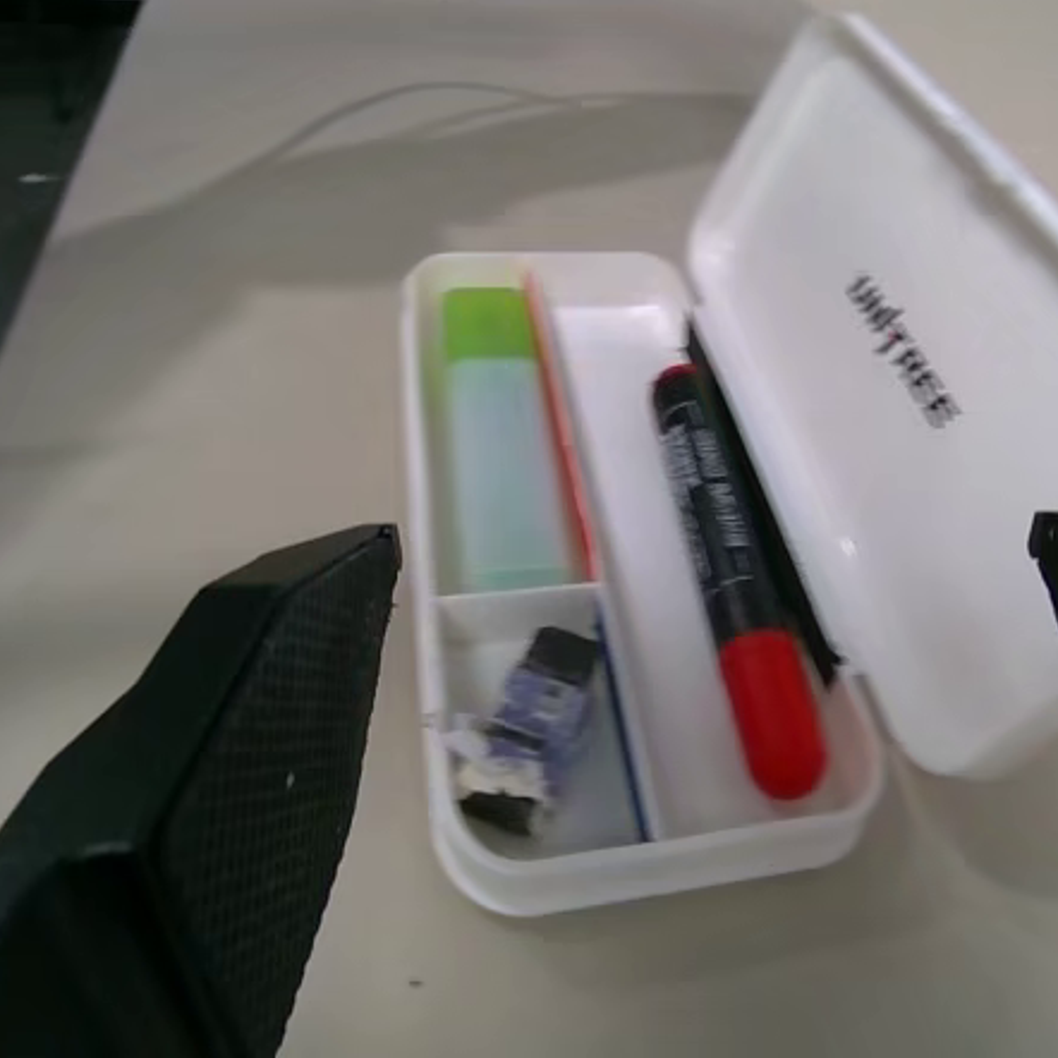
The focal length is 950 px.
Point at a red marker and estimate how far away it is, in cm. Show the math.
Pixel: (736, 580)
Endpoints: (702, 592), (769, 574)
Apparent size = sqrt((769 - 702)^2 + (592 - 574)^2) = 69 px
True size: about 1.5 cm
Depth = focal length * true size / apparent size = 950 * 1.5 / 69 = 20.7 cm
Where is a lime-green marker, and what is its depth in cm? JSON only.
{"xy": [494, 439], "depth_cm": 23.6}
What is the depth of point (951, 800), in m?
0.195
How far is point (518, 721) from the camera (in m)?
0.182
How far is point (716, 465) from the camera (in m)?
0.230
